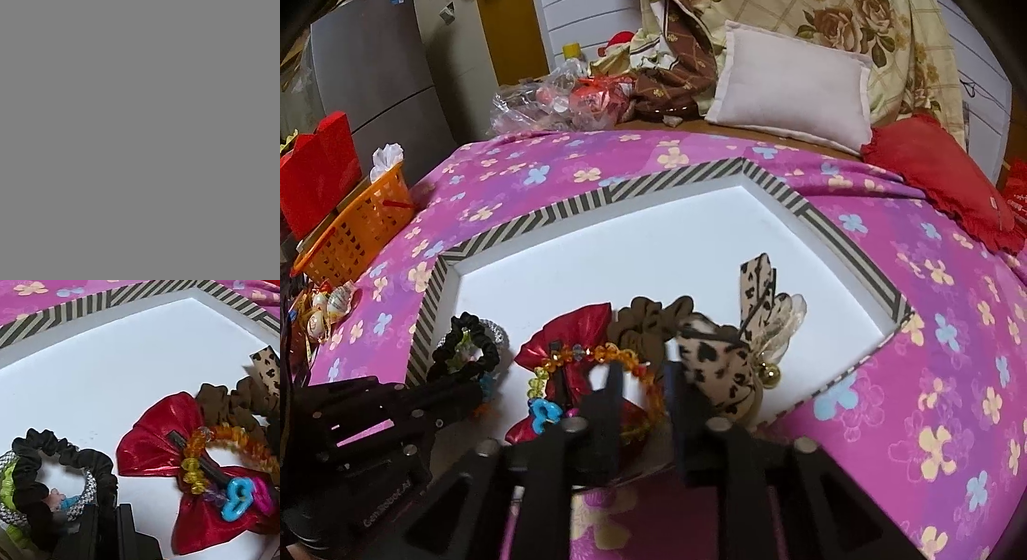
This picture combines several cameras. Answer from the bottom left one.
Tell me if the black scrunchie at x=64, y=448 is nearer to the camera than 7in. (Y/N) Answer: Y
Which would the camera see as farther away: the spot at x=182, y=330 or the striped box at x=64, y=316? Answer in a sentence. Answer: Of the spot at x=182, y=330 and the striped box at x=64, y=316, the more remote from the camera is the spot at x=182, y=330.
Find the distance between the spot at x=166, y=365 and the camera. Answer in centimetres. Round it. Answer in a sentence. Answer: The depth of the spot at x=166, y=365 is 23cm.
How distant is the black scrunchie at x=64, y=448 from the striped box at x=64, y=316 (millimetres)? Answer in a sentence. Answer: The striped box at x=64, y=316 and the black scrunchie at x=64, y=448 sit about 130mm from each other.
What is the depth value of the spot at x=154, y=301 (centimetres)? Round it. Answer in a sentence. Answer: From where the picture was taken, the spot at x=154, y=301 is about 29cm away.
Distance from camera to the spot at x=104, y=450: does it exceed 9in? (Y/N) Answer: N
